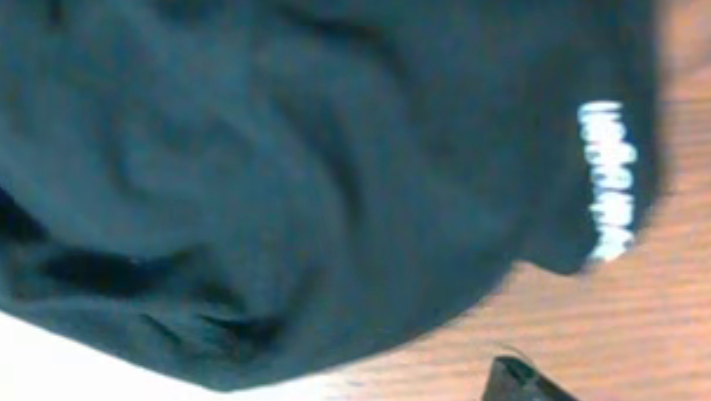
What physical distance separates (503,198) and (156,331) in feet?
0.398

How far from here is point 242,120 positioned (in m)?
0.222

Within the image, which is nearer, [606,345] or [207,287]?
[207,287]

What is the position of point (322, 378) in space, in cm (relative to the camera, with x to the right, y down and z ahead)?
(-1.3, 6.1, 27.0)

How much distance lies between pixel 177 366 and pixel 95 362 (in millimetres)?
31

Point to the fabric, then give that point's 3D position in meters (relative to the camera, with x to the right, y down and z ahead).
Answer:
[191, 31], at (-0.045, -0.046, 0.201)

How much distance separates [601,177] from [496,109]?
0.039 m

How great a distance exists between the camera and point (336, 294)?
0.247 m

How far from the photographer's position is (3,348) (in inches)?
10.02

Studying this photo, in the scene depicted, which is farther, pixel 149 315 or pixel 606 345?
pixel 606 345

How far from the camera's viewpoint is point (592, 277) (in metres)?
0.275

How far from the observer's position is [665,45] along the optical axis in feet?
0.860

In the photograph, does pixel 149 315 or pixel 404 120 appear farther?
pixel 149 315

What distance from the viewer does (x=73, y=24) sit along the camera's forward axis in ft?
0.656

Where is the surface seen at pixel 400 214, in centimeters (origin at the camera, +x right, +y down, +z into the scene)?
(1.2, 0.4, 23.8)

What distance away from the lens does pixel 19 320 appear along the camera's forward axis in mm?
248

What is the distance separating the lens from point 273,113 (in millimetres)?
217

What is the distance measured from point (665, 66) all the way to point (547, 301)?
0.086 meters
